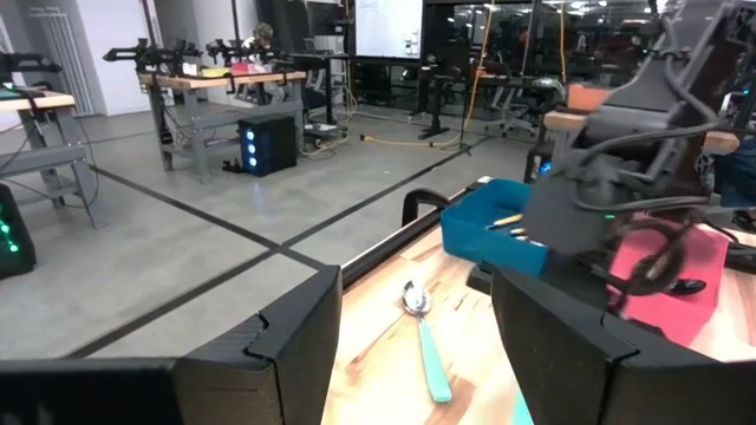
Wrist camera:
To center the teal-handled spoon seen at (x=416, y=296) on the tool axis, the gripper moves 0.034 m to the right and 0.220 m down.
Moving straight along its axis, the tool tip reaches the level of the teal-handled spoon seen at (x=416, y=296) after 0.347 m.
